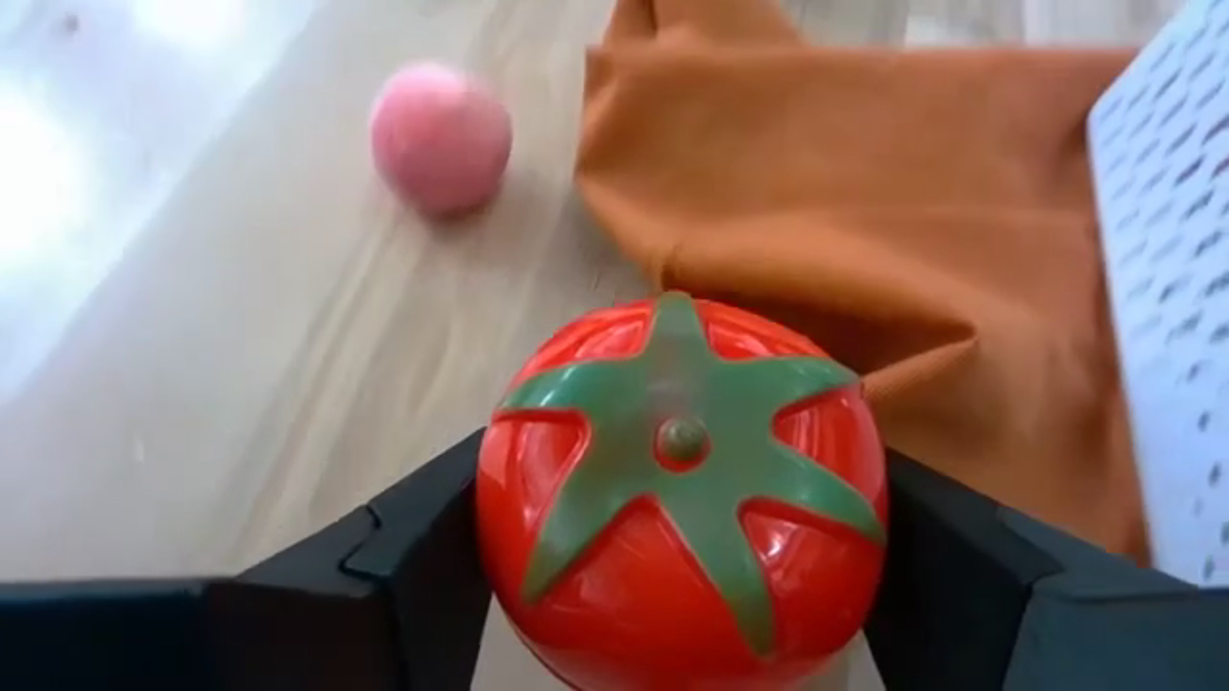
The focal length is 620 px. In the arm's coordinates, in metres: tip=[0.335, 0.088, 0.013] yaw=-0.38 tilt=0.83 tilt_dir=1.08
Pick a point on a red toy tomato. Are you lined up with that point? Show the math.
Red toy tomato: pixel (676, 488)
Where the gripper would land if it went straight down: (675, 459)
Offset right in the picture ≈ -0.007 m
Offset up in the picture ≈ -0.015 m
Picture right, in the arm's axes = (cos(yaw), sin(yaw)) = (cos(-0.38), sin(-0.38)) = (0.929, -0.371)
Picture up, in the arm's axes = (-sin(yaw), cos(yaw)) = (0.371, 0.929)
Move = offset right × picture right + offset up × picture up = -0.007 × (0.929, -0.371) + (-0.015) × (0.371, 0.929) = (-0.012, -0.011) m
Goal = tip + move = (0.335, 0.088) + (-0.012, -0.011) = (0.323, 0.077) m
Distance to move = √((-0.012)² + (-0.011)²) = 0.016 m
Lined up (within 0.02 m)? 0.016 < 0.02, so yes
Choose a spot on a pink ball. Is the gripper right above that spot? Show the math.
Pink ball: pixel (444, 139)
Where the gripper would land if it went straight down: (675, 459)
Offset right in the picture ≈ -0.050 m
Offset up in the picture ≈ 0.073 m
Picture right, in the arm's axes = (cos(yaw), sin(yaw)) = (cos(-0.38), sin(-0.38)) = (0.929, -0.371)
Picture up, in the arm's axes = (-sin(yaw), cos(yaw)) = (0.371, 0.929)
Move = offset right × picture right + offset up × picture up = -0.050 × (0.929, -0.371) + 0.073 × (0.371, 0.929) = (-0.019, 0.086) m
Goal = tip + move = (0.335, 0.088) + (-0.019, 0.086) = (0.316, 0.174) m
Distance to move = √((-0.019)² + 0.086²) = 0.088 m
Lined up (within 0.02 m)? 0.088 ≥ 0.02, so no
